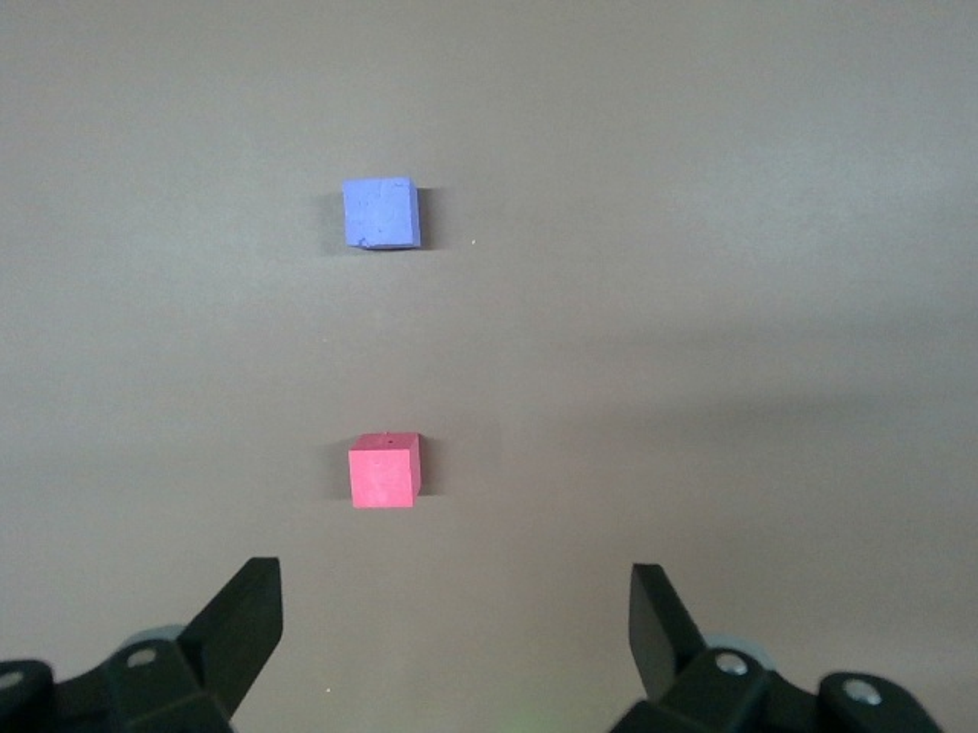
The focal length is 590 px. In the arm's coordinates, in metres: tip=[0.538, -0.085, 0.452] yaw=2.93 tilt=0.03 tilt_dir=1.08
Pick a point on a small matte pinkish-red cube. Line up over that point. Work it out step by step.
Small matte pinkish-red cube: at (384, 469)
Spot straight below the gripper: (488, 381)
Gap right in the picture ≈ -0.101 m
Gap up in the picture ≈ -0.078 m
Picture right, in the arm's axes = (cos(yaw), sin(yaw)) = (cos(2.93), sin(2.93)) = (-0.978, 0.210)
Picture up, in the arm's axes = (-sin(yaw), cos(yaw)) = (-0.210, -0.978)
Move = gap right × picture right + gap up × picture up = -0.101 × (-0.978, 0.210) + (-0.078) × (-0.210, -0.978) = (0.115, 0.055) m
Target = tip + move = (0.538, -0.085) + (0.115, 0.055) = (0.653, -0.030) m
Distance to move = √(0.115² + 0.055²) = 0.127 m
Already lined up (within 0.02 m)? 0.127 ≥ 0.02, so no
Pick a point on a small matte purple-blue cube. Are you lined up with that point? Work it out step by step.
Small matte purple-blue cube: at (381, 214)
Spot straight below the gripper: (488, 381)
Gap right in the picture ≈ -0.092 m
Gap up in the picture ≈ 0.161 m
Picture right, in the arm's axes = (cos(yaw), sin(yaw)) = (cos(2.93), sin(2.93)) = (-0.978, 0.210)
Picture up, in the arm's axes = (-sin(yaw), cos(yaw)) = (-0.210, -0.978)
Move = gap right × picture right + gap up × picture up = -0.092 × (-0.978, 0.210) + 0.161 × (-0.210, -0.978) = (0.056, -0.177) m
Target = tip + move = (0.538, -0.085) + (0.056, -0.177) = (0.594, -0.262) m
Distance to move = √(0.056² + (-0.177)²) = 0.186 m
Lined up (within 0.02 m)? 0.186 ≥ 0.02, so no
